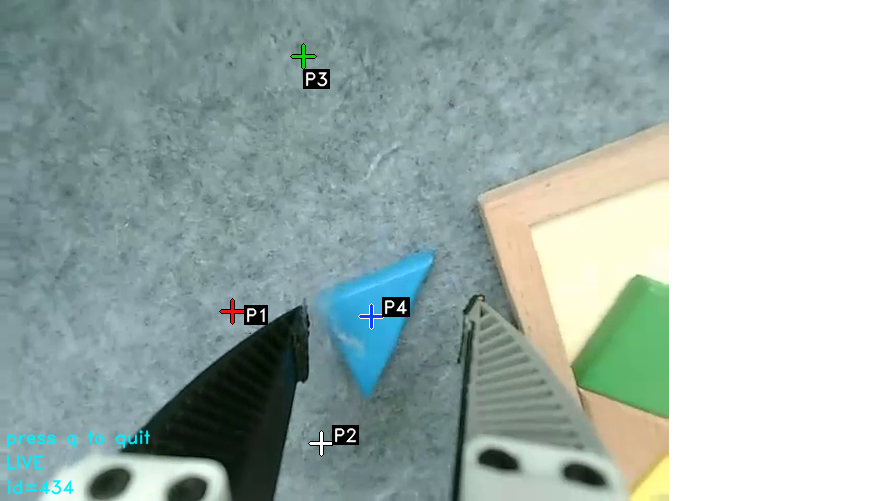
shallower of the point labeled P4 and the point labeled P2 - the point labeled P4
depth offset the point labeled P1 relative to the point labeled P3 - 0.025 m
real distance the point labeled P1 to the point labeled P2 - 0.056 m
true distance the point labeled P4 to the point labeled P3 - 0.071 m
